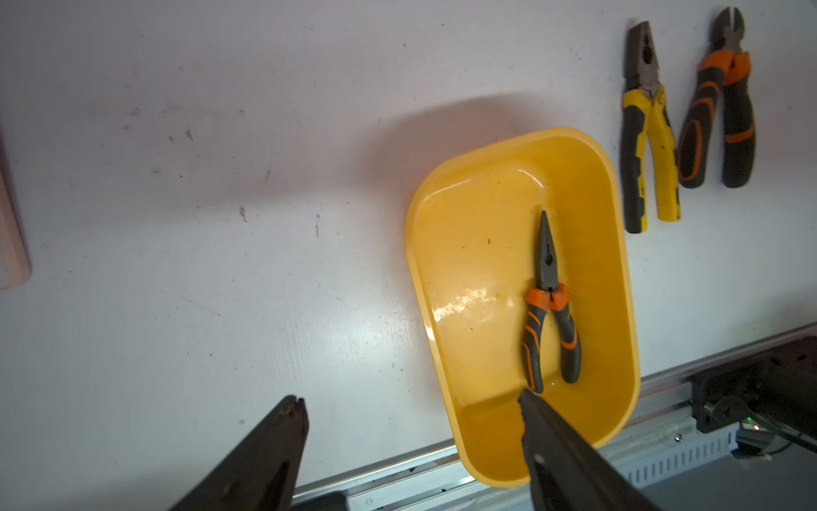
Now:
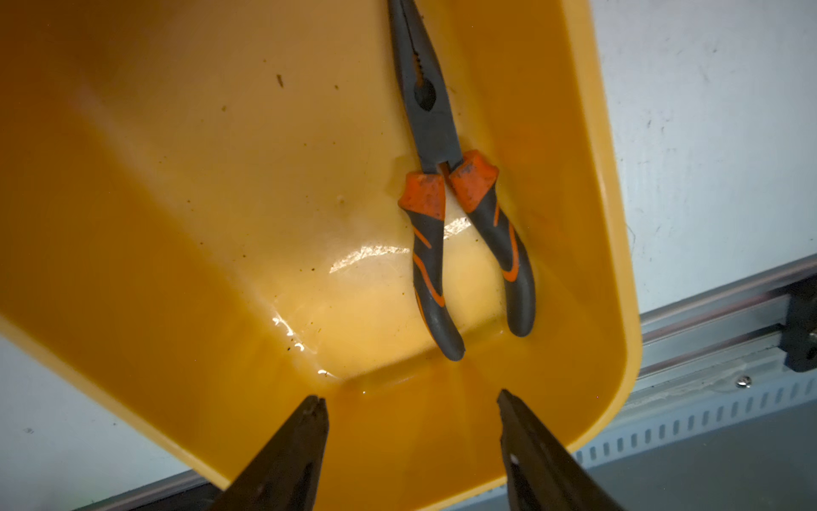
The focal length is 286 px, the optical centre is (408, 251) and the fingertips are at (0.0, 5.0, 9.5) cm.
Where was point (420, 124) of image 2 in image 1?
[544, 270]
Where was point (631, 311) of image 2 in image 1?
[637, 371]
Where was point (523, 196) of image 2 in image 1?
[581, 307]
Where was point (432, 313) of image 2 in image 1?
[535, 359]
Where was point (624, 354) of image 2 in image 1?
[631, 395]
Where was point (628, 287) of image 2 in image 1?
[636, 357]
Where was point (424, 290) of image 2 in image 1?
[531, 347]
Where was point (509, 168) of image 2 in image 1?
[575, 294]
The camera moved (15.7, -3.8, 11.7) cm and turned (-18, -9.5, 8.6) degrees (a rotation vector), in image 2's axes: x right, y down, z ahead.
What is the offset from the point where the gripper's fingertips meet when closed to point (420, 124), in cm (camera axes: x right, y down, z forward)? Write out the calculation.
Match in image 1: (544, 270)
Lens distortion: small
Without the rotation = (544, 270) rotated by (18, 9.5, -8.6) degrees = (610, 148)
Shift in x = 610 - 420 = 190 px
Pixels from centre = 610 - 408 = 202 px
Depth = (focal length × move right - pixels from centre × move ahead) / shift = (286 × 15.7 - 202 × 11.7) / 190 = (4490.2 - 2363.4) / 190 = 2126.8 / 190 = 11.2 cm
Right of the camera ≈ 0.4 cm
Down from the camera ≈ -4.7 cm
Offset = (right, down, depth) - fingertips = (0.4, -4.7, 11.2) - (0.0, 5.0, 9.5) = (0.4, -9.7, 1.7) cm
Between the fingers? no
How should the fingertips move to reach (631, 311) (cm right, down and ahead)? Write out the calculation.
Match in image 1: (637, 371)
Lens distortion: small
Without the rotation = (637, 371) rotated by (18, 9.5, -8.6) degrees = (719, 244)
Shift in x = 719 - 631 = 88 px
Pixels from centre = 719 - 408 = 311 px
Depth = (focal length × move right - pixels from centre × move ahead) / shift = (286 × 15.7 - 311 × 11.7) / 88 = (4490.2 - 3638.7) / 88 = 851.5 / 88 = 9.7 cm
Right of the camera = (x - centre x) × depth / focal length = (631 - 408) × 9.7 / 286 = 7.6 cm
Down from the camera = (y - centre y) × depth / focal length = (311 - 251) × 9.7 / 286 = 2.0 cm
Offset = (right, down, depth) - fingertips = (7.6, 2.0, 9.7) - (0.0, 5.0, 9.5) = (7.6, -3.0, 0.2) cm
Between the fingers? no
